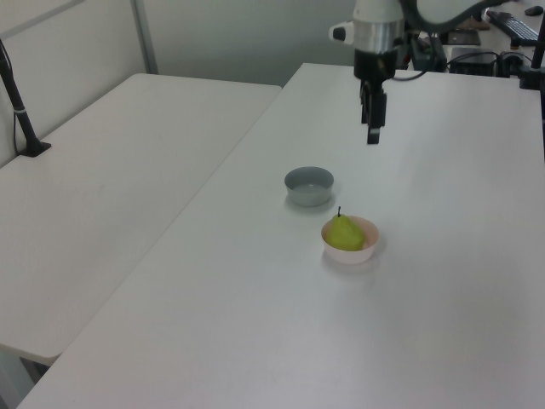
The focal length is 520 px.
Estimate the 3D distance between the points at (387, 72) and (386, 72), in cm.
0.2
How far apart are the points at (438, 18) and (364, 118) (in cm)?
31.1
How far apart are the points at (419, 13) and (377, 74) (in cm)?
16.2
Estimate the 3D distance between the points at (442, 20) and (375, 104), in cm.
19.1
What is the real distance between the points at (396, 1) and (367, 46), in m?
0.08
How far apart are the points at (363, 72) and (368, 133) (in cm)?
11.1
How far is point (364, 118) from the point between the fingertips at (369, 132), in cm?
4.4
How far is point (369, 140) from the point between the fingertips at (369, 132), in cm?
5.1
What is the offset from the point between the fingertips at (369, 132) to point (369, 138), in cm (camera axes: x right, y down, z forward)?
-0.9, 1.8, -4.8
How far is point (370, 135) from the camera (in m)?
0.95
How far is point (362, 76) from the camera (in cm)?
91.4
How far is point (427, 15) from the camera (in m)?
0.75
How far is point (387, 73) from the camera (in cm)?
90.6
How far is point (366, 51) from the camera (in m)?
0.90
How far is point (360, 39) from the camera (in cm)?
87.7
